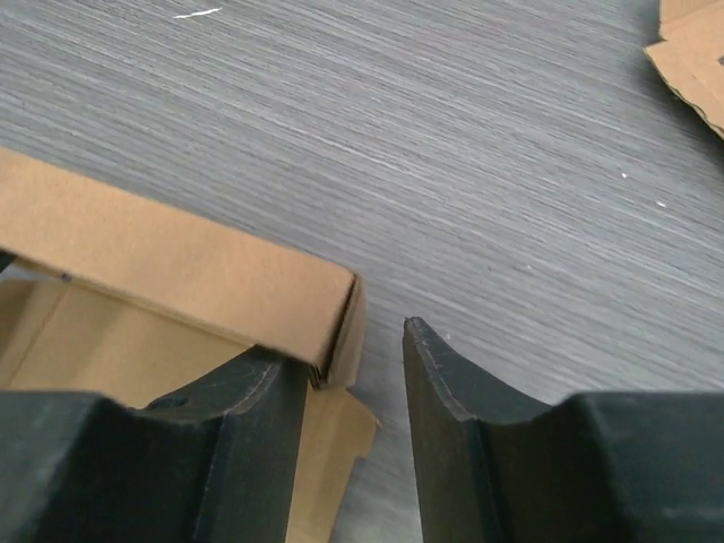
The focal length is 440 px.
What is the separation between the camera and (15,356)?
0.179 meters

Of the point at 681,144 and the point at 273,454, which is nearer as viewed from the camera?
the point at 273,454

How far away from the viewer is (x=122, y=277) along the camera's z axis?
10.2cm

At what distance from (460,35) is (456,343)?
0.164 m

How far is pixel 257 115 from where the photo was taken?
0.216 meters

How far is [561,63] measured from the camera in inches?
9.06

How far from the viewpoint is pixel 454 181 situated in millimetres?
208

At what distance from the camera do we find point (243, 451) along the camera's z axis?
0.208 ft

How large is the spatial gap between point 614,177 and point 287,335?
0.610 feet

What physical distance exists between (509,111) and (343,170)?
0.090 m

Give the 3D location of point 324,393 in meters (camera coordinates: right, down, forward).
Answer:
(-0.016, 0.049, 0.176)

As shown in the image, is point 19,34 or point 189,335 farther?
point 19,34

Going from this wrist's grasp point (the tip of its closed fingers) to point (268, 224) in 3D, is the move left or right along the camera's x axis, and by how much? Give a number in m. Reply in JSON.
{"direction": "left", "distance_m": 0.040}

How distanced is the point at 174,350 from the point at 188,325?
0.011 meters

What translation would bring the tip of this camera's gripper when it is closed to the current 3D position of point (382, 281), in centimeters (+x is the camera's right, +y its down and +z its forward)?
(1.1, -1.4, 4.3)

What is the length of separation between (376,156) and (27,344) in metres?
0.170

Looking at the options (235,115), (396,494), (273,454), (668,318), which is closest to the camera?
(273,454)

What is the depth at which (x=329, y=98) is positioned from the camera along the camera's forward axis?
0.722 feet

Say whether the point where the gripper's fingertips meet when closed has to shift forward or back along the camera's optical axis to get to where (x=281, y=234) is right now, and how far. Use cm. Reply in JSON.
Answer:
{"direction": "forward", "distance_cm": 4.8}

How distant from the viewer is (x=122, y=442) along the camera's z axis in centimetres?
3.8

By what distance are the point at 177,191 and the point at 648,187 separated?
0.222 metres

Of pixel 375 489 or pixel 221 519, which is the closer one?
pixel 221 519

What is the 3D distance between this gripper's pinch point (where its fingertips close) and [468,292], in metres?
0.065

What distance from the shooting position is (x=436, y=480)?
78 millimetres

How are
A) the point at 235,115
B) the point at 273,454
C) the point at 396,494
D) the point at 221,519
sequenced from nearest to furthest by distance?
the point at 221,519 → the point at 273,454 → the point at 396,494 → the point at 235,115

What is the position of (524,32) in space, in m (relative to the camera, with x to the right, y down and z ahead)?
(0.086, -0.128, 0.236)

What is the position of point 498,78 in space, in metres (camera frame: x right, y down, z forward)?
(0.069, -0.099, 0.226)
